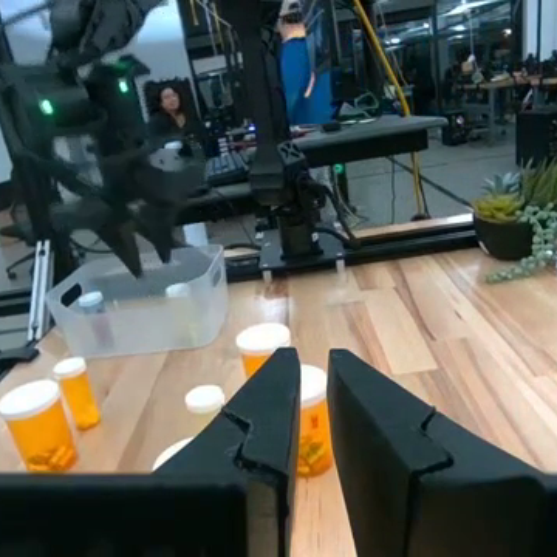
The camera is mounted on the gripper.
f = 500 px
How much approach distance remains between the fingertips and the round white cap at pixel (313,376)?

About 0.209 m, forward only.

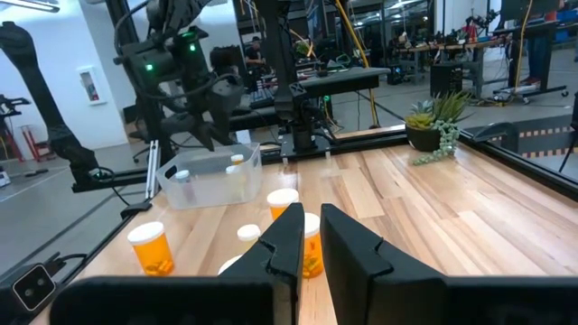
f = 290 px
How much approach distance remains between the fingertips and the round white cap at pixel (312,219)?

About 0.209 m, forward only.

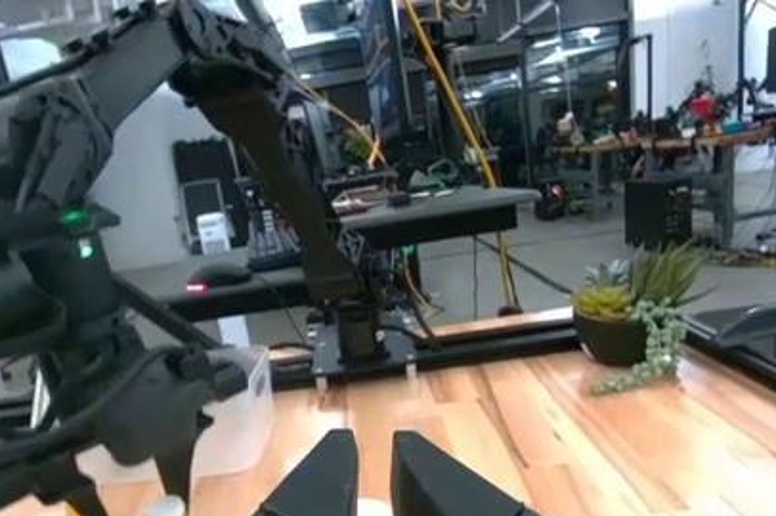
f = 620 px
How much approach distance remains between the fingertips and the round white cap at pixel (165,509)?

About 0.260 m, forward only.

